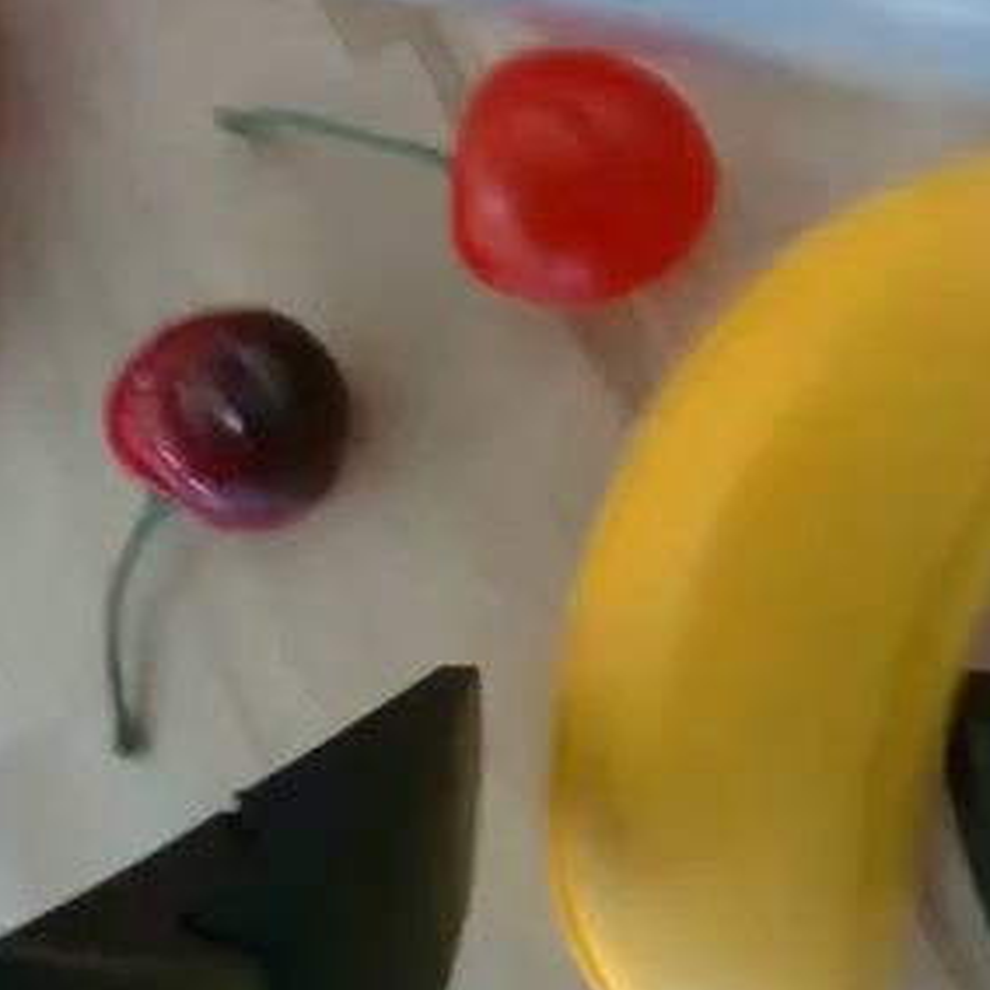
<question>If the red cherry @ [582, 173] and the darker cherry @ [229, 414] swapped places, which one would move leftward in the picture, the darker cherry @ [229, 414] or the red cherry @ [582, 173]?</question>
<answer>the red cherry</answer>
<question>Turning the photo upside down by spinning it 180 degrees, on which side would the yellow banana appear, left or right?</question>
<answer>left</answer>
<question>If the darker cherry @ [229, 414] and the yellow banana swapped places, would the darker cherry @ [229, 414] end up farther left in the picture?</question>
<answer>no</answer>
<question>In standard image coordinates, where y grows downward, which of the darker cherry @ [229, 414] or the red cherry @ [582, 173] has the larger y value?</question>
<answer>the darker cherry</answer>
